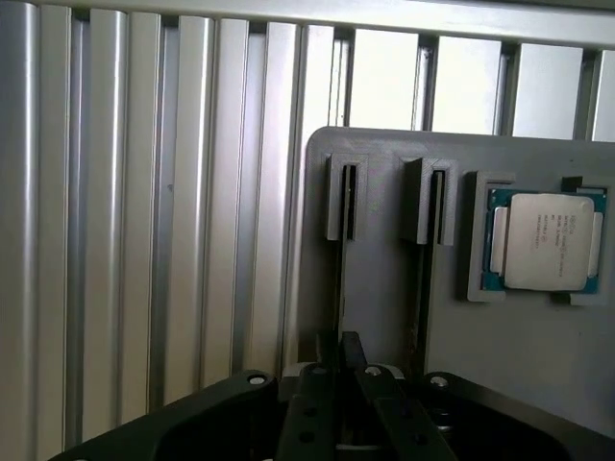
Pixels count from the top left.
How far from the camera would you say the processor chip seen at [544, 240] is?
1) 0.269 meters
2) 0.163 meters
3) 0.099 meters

2

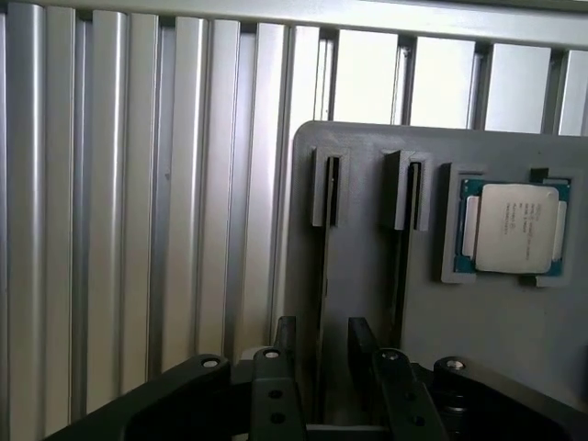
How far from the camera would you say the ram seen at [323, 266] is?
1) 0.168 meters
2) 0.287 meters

1

